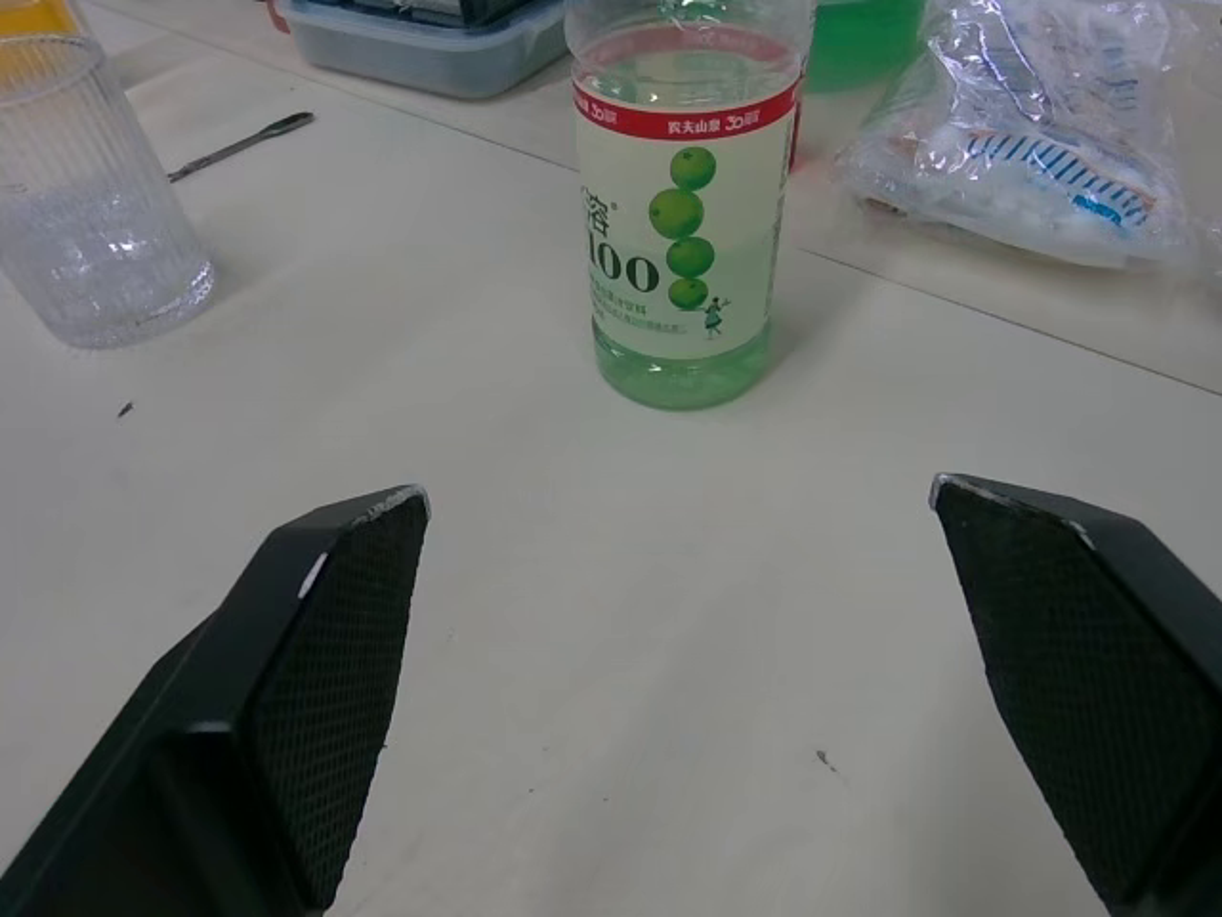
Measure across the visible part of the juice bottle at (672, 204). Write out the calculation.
Actual size ~ 5.8 cm
Endpoints: (585, 204), (781, 204)
Size in pixels = 781 - 585 = 196 px
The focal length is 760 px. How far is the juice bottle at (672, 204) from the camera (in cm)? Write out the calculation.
Depth = focal length * actual size / size in pixels = 760 * 5.8 / 196 = 22.5 cm
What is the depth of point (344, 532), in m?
0.07
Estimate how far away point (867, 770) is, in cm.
17.1
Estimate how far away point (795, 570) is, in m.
0.21
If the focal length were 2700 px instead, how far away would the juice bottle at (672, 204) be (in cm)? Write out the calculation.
Depth = focal length * actual size / size in pixels = 2700 * 5.8 / 196 = 79.9 cm
